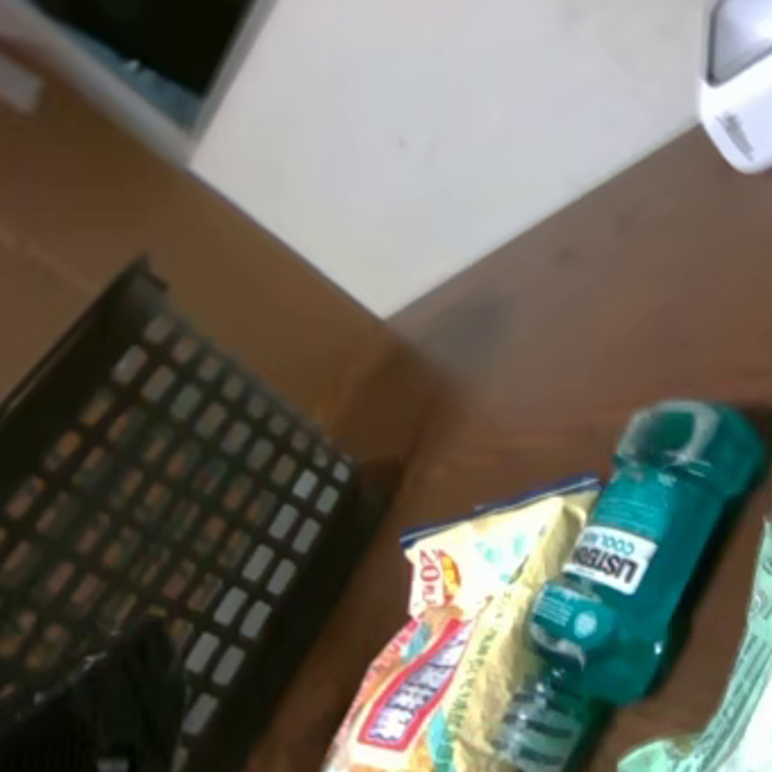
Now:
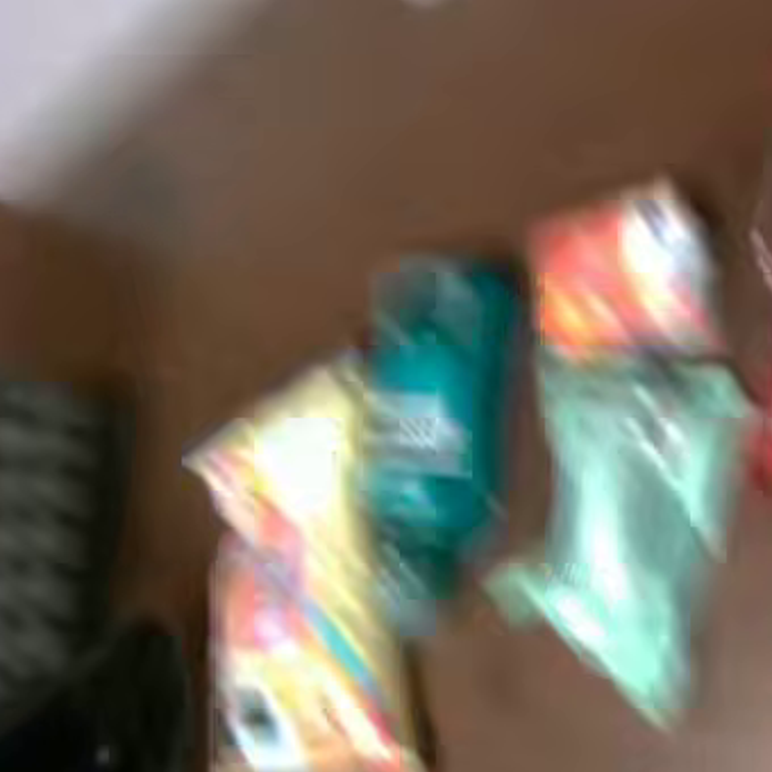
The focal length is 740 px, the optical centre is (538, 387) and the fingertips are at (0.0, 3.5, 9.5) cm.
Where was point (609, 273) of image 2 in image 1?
out of view
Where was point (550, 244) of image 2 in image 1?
out of view
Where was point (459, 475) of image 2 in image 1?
[641, 627]
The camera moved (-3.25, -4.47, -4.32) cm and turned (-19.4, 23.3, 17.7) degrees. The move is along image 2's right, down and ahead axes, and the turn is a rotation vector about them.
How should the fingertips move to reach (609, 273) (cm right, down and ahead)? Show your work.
Same point in image 1: out of view, so can't triangulate
Estimated depth ≈ 30.3 cm
Right of the camera = (x − centre x) × depth ÷ focal length = (609 − 538) × 30.3 ÷ 740 = 2.9 cm
Down from the camera = (y − centre y) × depth ÷ focal length = (273 − 387) × 30.3 ÷ 740 = -4.7 cm
From the fingertips = (right, down, depth) − fingertips = (2.9, -4.7, 30.3) − (0.0, 3.5, 9.5) = (2.9, -8.2, 20.8) cm
Between the fingers? no
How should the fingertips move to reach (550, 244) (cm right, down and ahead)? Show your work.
Same point in image 1: out of view, so can't triangulate
Estimated depth ≈ 32.3 cm
Right of the camera = (x − centre x) × depth ÷ focal length = (550 − 538) × 32.3 ÷ 740 = 0.5 cm
Down from the camera = (y − centre y) × depth ÷ focal length = (244 − 387) × 32.3 ÷ 740 = -6.2 cm
From the fingertips = (right, down, depth) − fingertips = (0.5, -6.2, 32.3) − (0.0, 3.5, 9.5) = (0.5, -9.7, 22.8) cm
Between the fingers? no
